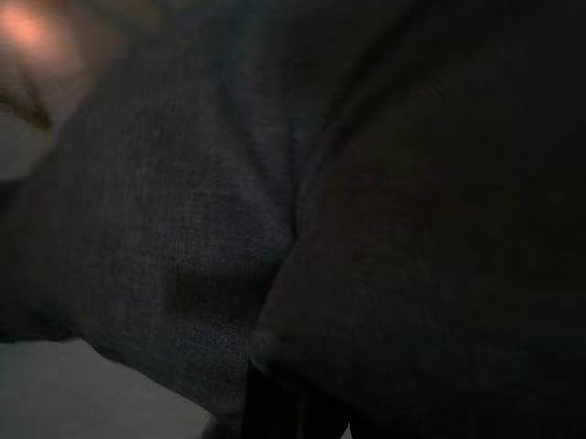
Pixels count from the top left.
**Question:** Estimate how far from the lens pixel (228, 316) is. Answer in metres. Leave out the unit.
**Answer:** 0.082

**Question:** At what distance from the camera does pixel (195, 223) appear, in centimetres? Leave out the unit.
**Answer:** 8.3

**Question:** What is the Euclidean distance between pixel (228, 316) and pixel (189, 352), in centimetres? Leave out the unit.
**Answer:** 1.3

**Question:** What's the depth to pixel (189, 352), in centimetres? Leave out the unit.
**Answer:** 8.3

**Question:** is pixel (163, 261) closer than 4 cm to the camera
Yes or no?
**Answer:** No.

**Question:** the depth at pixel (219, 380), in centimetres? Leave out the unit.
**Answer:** 8.3

